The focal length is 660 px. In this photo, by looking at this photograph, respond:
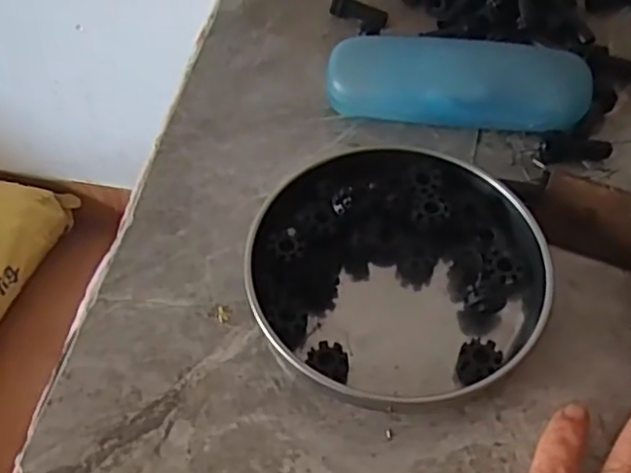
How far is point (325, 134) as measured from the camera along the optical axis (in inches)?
15.46

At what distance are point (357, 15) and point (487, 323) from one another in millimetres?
238

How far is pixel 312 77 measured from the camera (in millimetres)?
420

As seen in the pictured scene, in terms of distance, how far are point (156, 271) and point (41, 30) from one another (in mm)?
806

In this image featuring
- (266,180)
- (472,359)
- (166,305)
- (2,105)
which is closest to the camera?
(472,359)

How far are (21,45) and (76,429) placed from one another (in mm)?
885

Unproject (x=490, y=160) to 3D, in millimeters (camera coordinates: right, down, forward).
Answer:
(101, -44, 380)

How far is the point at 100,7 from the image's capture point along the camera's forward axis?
3.287 feet

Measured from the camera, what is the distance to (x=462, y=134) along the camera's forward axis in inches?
15.47

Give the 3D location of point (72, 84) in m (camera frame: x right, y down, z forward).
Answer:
(-0.382, -0.240, 1.036)

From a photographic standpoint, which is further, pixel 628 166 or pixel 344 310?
pixel 628 166

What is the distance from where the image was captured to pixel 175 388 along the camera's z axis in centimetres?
30.1

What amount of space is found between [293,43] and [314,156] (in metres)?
0.10

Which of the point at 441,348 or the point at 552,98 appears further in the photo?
the point at 552,98

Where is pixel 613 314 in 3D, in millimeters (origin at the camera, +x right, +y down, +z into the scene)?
(147, 39, 324)

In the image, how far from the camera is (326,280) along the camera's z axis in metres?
0.32

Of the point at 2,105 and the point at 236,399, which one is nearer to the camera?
the point at 236,399

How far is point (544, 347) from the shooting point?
1.025 ft

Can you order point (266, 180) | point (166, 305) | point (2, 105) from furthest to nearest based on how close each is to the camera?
1. point (2, 105)
2. point (266, 180)
3. point (166, 305)

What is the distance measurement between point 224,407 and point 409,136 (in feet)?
0.62

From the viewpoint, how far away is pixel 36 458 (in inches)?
11.16

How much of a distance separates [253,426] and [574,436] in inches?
5.38

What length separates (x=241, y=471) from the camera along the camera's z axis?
280 mm
